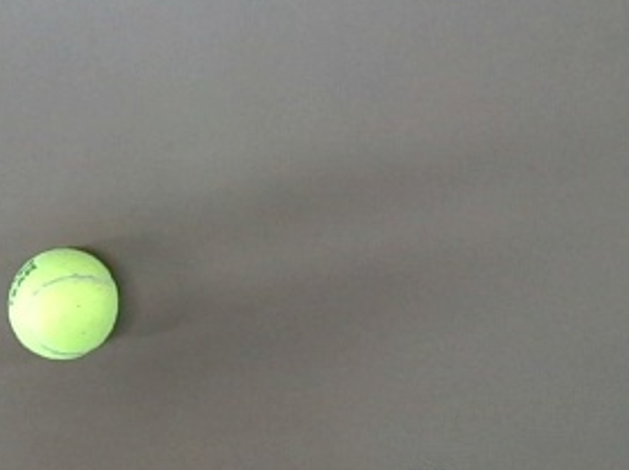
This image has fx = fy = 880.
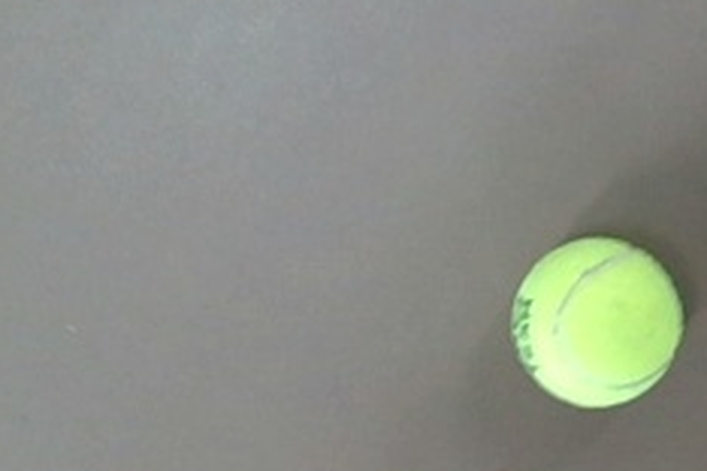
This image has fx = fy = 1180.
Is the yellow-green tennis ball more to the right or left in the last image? right
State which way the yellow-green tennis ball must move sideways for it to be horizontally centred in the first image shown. right
